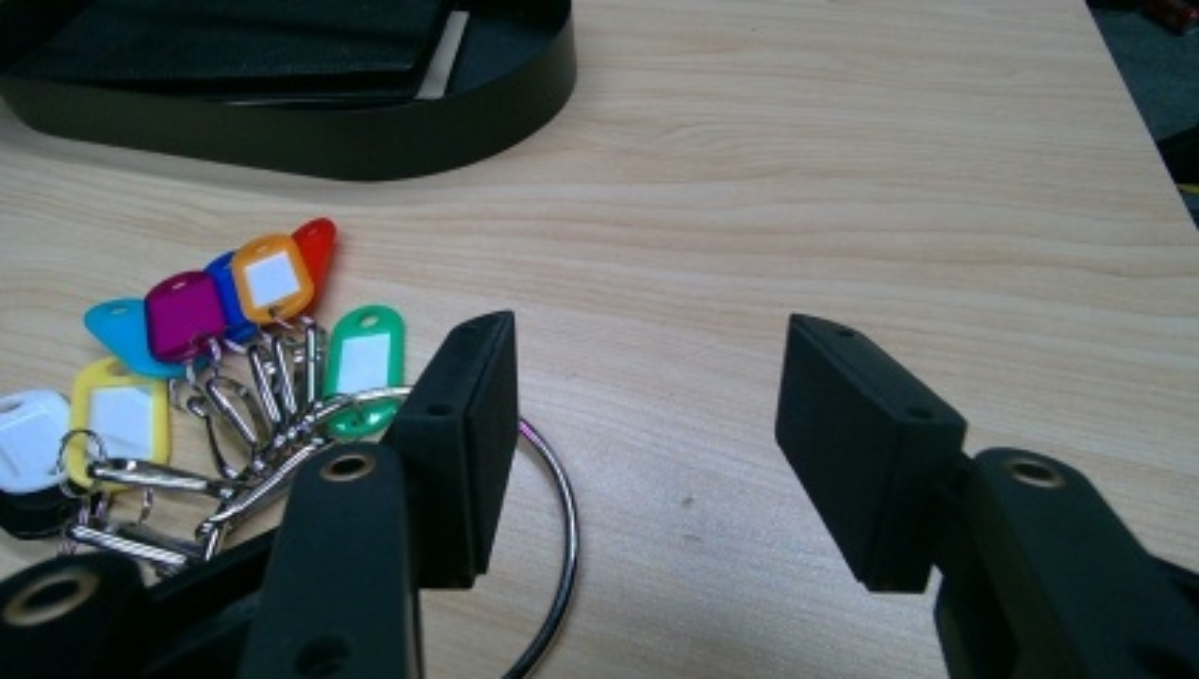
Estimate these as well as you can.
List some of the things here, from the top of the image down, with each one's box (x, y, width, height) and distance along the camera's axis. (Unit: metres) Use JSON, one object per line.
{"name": "black plastic tray", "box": [0, 0, 577, 181], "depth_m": 0.232}
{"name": "colorful plastic key tag", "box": [291, 218, 46, 99], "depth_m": 0.206}
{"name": "colorful plastic key tag", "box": [232, 235, 82, 90], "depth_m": 0.192}
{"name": "colorful plastic key tag", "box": [204, 252, 53, 93], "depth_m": 0.181}
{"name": "colorful plastic key tag", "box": [144, 272, 82, 93], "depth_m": 0.183}
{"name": "colorful plastic key tag", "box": [85, 297, 102, 82], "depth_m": 0.185}
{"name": "colorful plastic key tag", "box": [325, 306, 79, 133], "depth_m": 0.181}
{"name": "colorful plastic key tag", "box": [65, 356, 105, 133], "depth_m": 0.167}

